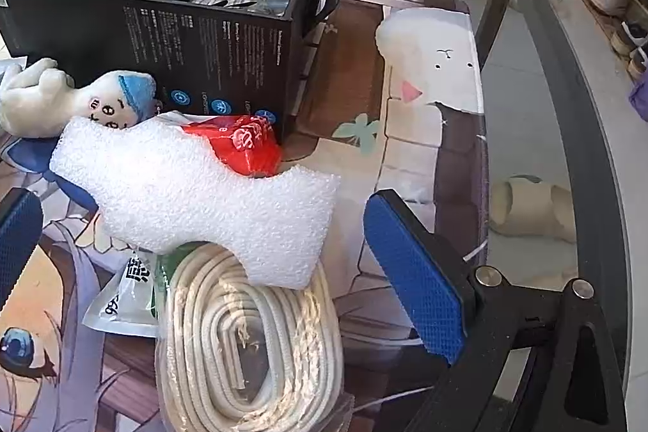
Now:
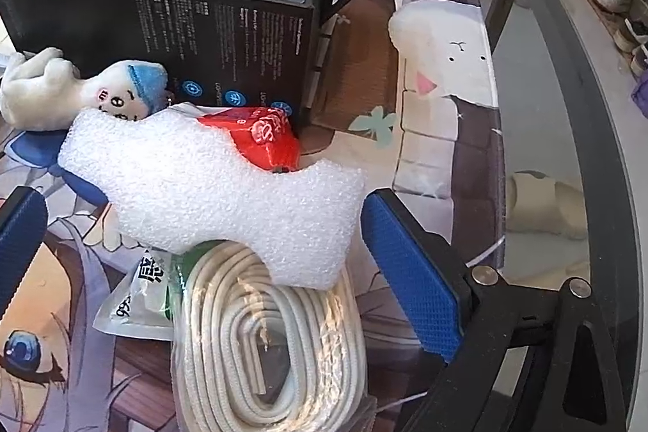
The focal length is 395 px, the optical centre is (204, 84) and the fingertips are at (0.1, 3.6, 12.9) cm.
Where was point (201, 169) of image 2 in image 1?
[181, 174]
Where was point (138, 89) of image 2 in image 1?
[128, 98]
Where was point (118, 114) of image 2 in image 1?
[108, 122]
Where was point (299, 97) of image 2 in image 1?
[281, 106]
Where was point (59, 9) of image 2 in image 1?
[53, 21]
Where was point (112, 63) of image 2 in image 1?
[103, 73]
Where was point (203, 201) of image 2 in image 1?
[182, 204]
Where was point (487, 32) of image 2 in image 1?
[474, 39]
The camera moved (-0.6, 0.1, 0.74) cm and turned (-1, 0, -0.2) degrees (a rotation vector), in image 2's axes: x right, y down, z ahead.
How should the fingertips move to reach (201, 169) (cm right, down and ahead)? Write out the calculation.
Same point in image 1: (181, 174)
Lens distortion: small
Corrected for the turn = (181, 174) rotated by (1, 0, 0.2) degrees = (181, 167)
Shift in x = 181 − 201 = -20 px
Pixels from centre = 181 − 204 = -23 px
Depth = (focal length × move right − pixels from centre × move ahead) ÷ shift = (395 × (-0.6) − (-23) × 0.74) ÷ (-20) = (-237 − (-17.02)) ÷ (-20) = -219.98 ÷ (-20) = 11.0 cm
Right of the camera = (x − centre x) × depth ÷ focal length = (201 − 204) × 11.0 ÷ 395 = -0.1 cm
Down from the camera = (y − centre y) × depth ÷ focal length = (169 − 84) × 11.0 ÷ 395 = 2.4 cm
Offset = (right, down, depth) − fingertips = (-0.1, 2.4, 11.0) − (0.1, 3.6, 12.9) = (-0.2, -1.2, -1.9) cm
Would the fingertips close on that exact spot? maybe
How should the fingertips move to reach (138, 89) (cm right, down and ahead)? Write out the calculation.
Same point in image 1: (128, 98)
Lens distortion: small
Corrected for the turn = (128, 98) rotated by (1, 0, 0.2) degrees = (128, 91)
Shift in x = 128 − 138 = -10 px
Pixels from centre = 128 − 204 = -76 px
Depth = (focal length × move right − pixels from centre × move ahead) ÷ shift = (395 × (-0.6) − (-76) × 0.74) ÷ (-10) = (-237 − (-56.24)) ÷ (-10) = -180.76 ÷ (-10) = 18.1 cm
Right of the camera = (x − centre x) × depth ÷ focal length = (138 − 204) × 18.1 ÷ 395 = -3.0 cm
Down from the camera = (y − centre y) × depth ÷ focal length = (89 − 84) × 18.1 ÷ 395 = 0.2 cm
Offset = (right, down, depth) − fingertips = (-3.0, 0.2, 18.1) − (0.1, 3.6, 12.9) = (-3.1, -3.4, 5.2) cm
Would the fingertips close on that exact spot? no
